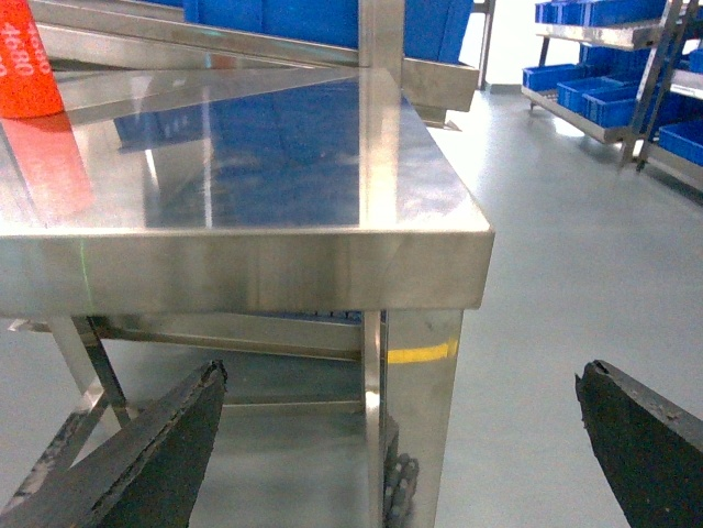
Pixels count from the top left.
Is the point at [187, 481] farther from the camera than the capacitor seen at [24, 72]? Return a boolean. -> false
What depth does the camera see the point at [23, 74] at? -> about 14 in
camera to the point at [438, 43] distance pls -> about 28 in
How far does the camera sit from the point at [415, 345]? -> about 9 in
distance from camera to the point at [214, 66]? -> about 27 in
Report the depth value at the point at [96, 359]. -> about 35 in
